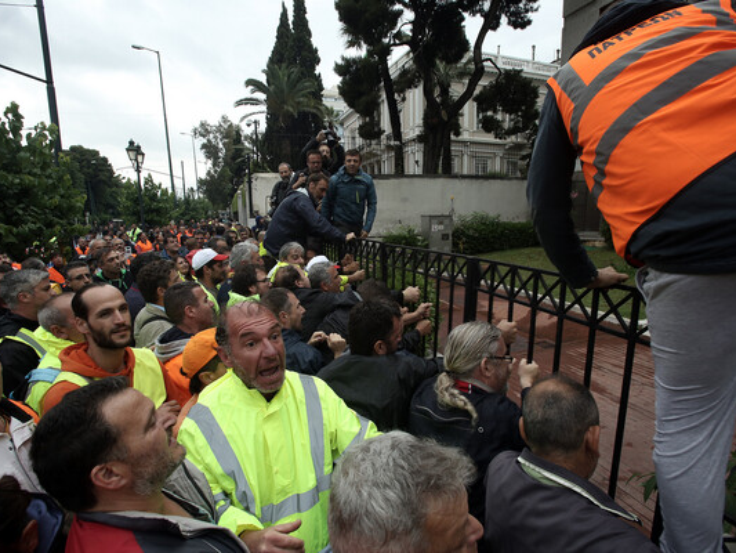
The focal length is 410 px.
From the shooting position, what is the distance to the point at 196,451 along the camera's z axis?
6.13 ft

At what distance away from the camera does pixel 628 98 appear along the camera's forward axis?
3.98 ft

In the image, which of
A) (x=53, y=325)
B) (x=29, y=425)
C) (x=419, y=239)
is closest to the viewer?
(x=29, y=425)

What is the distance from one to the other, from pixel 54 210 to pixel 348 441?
24.7ft

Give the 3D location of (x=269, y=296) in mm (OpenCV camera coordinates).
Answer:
(-782, 160, 3273)

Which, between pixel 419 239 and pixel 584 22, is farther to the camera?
pixel 419 239

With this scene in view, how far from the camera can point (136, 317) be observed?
4.28m

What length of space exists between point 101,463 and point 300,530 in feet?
3.08

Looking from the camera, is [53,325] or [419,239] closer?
[53,325]

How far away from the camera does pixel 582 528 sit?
1336 millimetres

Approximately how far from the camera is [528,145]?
3988cm

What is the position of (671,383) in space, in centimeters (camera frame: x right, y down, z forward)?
(96, 34, 132)

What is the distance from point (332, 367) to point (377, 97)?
24.2 metres

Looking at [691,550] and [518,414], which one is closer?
[691,550]

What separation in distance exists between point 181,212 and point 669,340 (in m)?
38.9

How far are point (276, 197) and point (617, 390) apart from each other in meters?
7.60

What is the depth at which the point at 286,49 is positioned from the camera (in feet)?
129

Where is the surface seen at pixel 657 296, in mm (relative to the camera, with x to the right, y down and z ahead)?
(895, 62, 1292)

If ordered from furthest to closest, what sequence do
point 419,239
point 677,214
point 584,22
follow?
point 419,239 > point 584,22 > point 677,214

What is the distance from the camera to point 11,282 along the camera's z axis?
12.3 feet

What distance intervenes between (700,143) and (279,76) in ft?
118

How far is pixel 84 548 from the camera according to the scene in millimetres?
1276

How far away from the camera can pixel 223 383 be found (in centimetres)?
212
